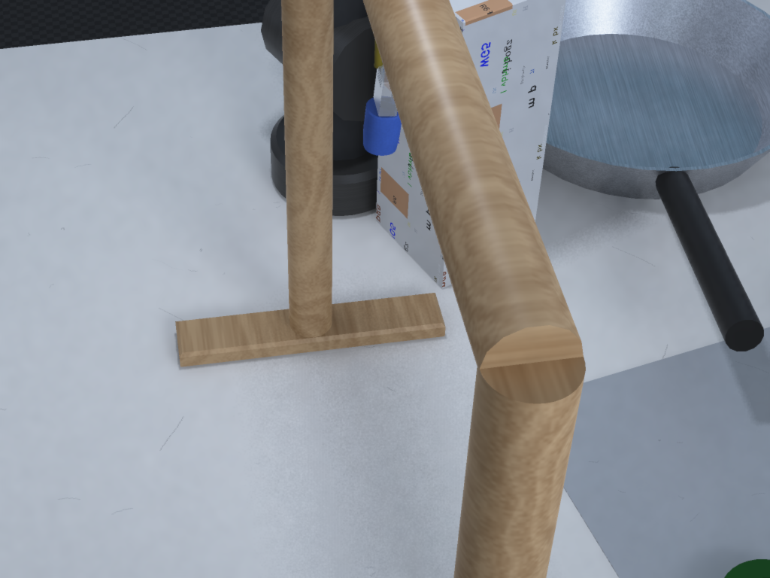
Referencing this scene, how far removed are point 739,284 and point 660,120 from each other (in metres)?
0.240

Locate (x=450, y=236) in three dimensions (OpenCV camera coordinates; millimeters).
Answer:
(16, -13, 361)

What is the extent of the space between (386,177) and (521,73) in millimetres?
131

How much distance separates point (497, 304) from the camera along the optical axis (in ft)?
1.108

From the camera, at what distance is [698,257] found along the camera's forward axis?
2.761 feet

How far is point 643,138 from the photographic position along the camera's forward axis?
100.7 centimetres

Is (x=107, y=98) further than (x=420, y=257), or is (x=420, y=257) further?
(x=107, y=98)

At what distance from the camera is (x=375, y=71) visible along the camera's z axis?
87.7 cm

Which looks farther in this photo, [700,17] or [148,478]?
[700,17]

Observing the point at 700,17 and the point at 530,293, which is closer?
the point at 530,293

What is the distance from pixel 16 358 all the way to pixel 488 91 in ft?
1.047

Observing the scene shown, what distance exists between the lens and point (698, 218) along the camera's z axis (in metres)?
0.870

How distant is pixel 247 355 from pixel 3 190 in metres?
0.229

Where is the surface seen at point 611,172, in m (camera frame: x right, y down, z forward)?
(0.148, -0.076, 0.932)

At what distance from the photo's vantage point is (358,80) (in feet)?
2.865

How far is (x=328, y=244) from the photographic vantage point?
31.66 inches

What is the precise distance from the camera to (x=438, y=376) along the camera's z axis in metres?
0.846
